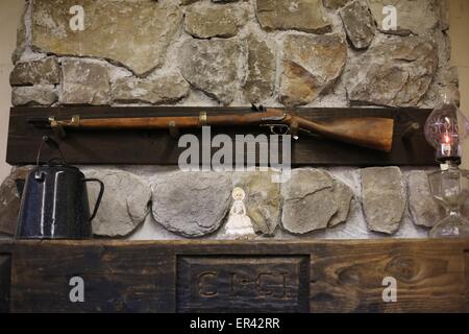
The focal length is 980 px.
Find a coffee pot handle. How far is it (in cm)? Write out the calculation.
Position in the image: (99, 196)
Endpoints: (94, 218), (97, 179)
Size in the image = √((97 - 94)² + (218 - 179)²) = 39 px
Actual size ≈ 12.8 cm
Distance = focal length · actual size / size in the image = 980 · 12.8 / 39 = 321.6 cm
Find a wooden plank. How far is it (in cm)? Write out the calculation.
Position in the image: (169, 150)
Endpoints: (9, 135), (425, 141)
Size in the image = √((425 - 9)² + (141 - 135)²) = 416 px
Actual size ≈ 140.4 cm
Distance = focal length · actual size / size in the image = 980 · 140.4 / 416 = 330.8 cm
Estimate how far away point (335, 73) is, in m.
3.354
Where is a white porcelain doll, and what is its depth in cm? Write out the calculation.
Position in the image: (239, 218)
Endpoints: (237, 187), (241, 238)
Size in the image = √((241 - 237)² + (238 - 187)²) = 51 px
Actual size ≈ 16.4 cm
Distance = focal length · actual size / size in the image = 980 · 16.4 / 51 = 315.1 cm
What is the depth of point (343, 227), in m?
3.278
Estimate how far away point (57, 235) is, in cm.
299.9
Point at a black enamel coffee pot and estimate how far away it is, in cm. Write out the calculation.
Position in the image: (56, 201)
Endpoints: (53, 238), (56, 143)
Size in the image = √((56 - 53)² + (238 - 143)²) = 95 px
Actual size ≈ 29.5 cm
Distance = focal length · actual size / size in the image = 980 · 29.5 / 95 = 304.3 cm
